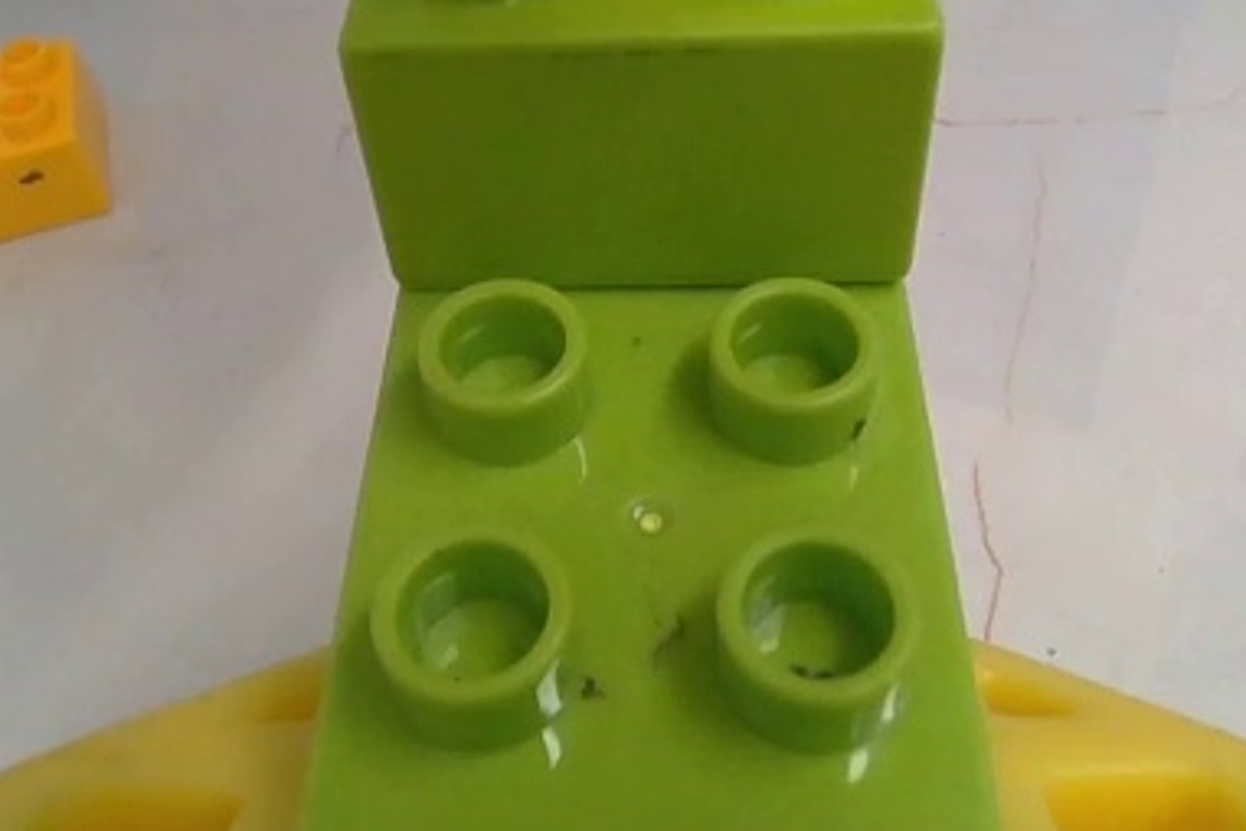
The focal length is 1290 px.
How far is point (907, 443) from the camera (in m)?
0.068
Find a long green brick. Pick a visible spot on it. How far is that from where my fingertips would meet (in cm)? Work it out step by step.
Where the fingertips would meet: at (654, 709), depth ≈ 9.4 cm
Long green brick: at (649, 763), depth ≈ 5.7 cm
Ahead = object depth - fingertip depth = 5.7 - 9.4 = -3.7 cm
Right of the fingertips ≈ -0.1 cm
Down from the fingertips ≈ -1.1 cm
Straight-line distance = sqrt(ahead^2 + right^2 + down^2) = sqrt((-3.7)^2 + (-0.1)^2 + (-1.1)^2) = 3.9 cm
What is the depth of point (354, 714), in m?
0.060
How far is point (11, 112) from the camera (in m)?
0.232
